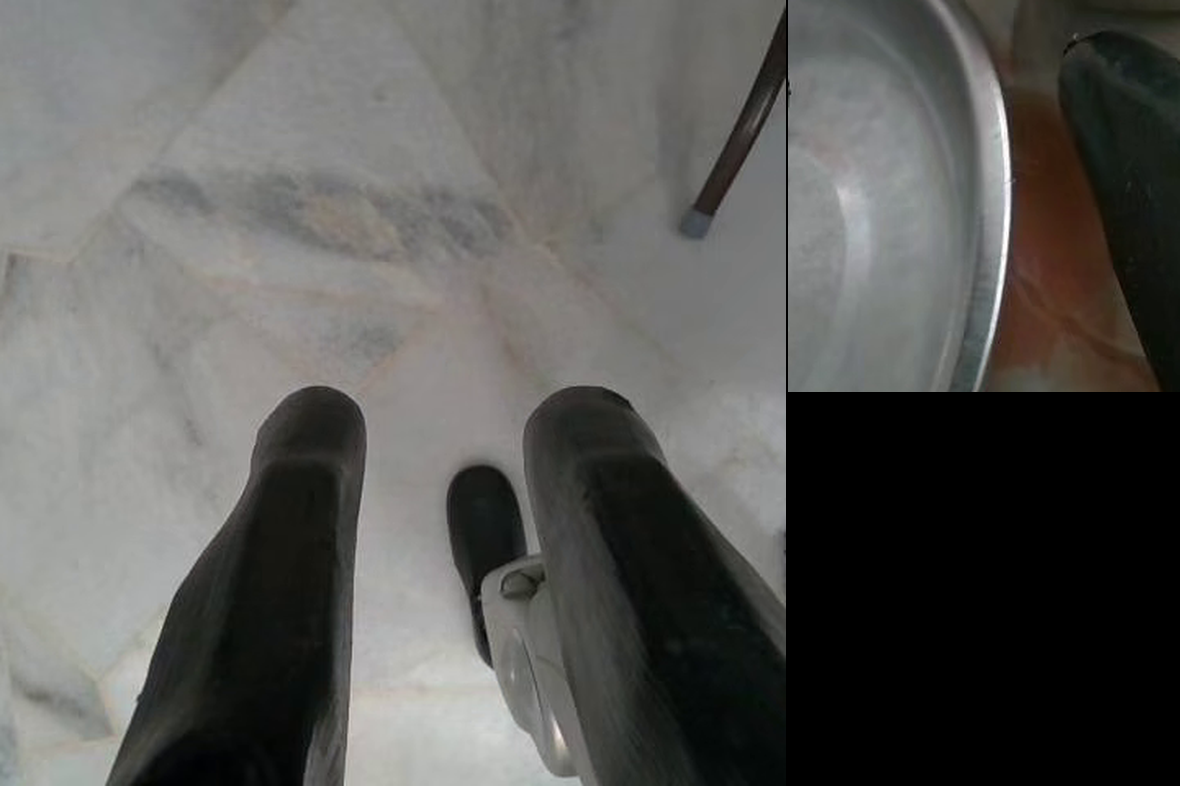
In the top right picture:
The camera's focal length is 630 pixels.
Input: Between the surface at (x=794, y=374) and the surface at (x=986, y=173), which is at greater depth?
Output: the surface at (x=794, y=374)
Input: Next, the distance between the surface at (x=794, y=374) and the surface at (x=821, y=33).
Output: 9.1 cm
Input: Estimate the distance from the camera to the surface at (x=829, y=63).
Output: 17.1 cm
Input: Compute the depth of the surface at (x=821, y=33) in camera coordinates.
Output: 17.1 cm
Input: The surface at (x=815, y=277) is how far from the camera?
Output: 14.9 cm
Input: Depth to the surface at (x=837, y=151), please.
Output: 16.0 cm
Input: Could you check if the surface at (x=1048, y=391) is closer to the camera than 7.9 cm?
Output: no
